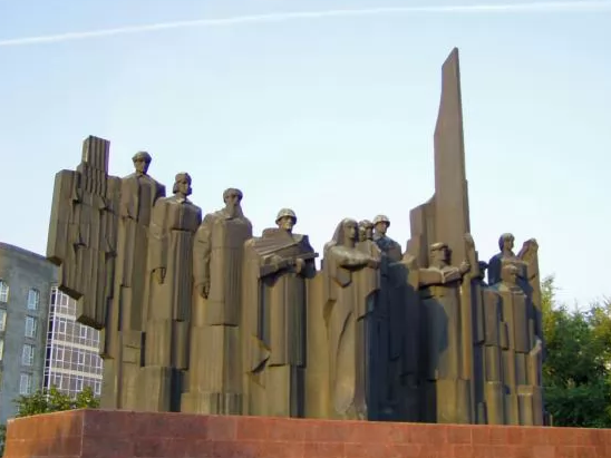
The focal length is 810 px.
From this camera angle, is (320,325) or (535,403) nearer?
(320,325)

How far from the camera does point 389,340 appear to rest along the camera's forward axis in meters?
12.5

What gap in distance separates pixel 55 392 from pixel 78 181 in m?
16.8

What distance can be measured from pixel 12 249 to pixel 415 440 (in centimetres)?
3527

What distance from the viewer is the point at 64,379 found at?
45.6 m

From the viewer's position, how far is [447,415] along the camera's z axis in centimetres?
1275

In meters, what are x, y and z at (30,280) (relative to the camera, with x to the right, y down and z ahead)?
(-14.59, 2.73, 43.43)

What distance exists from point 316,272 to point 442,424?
9.30ft

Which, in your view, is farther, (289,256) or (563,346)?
(563,346)

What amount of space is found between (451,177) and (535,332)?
10.6ft

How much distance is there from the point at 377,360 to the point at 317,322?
1049 mm

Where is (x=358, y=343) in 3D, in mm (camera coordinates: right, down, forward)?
(736, 1597, 11311)

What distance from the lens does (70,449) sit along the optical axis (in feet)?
28.5

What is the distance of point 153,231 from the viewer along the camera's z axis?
40.4 ft

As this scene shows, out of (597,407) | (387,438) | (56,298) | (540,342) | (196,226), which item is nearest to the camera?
(387,438)

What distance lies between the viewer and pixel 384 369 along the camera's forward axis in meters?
12.2

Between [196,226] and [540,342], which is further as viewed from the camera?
[540,342]

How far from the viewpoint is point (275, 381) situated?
11375mm

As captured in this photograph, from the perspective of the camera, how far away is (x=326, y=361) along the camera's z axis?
11.6m

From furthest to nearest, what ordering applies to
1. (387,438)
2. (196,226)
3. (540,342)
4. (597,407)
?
(597,407), (540,342), (196,226), (387,438)

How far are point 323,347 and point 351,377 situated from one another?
72cm

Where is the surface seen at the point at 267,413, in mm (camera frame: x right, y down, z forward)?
(-534, 2571, 11311)

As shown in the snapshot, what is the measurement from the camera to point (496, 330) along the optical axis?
13728 mm
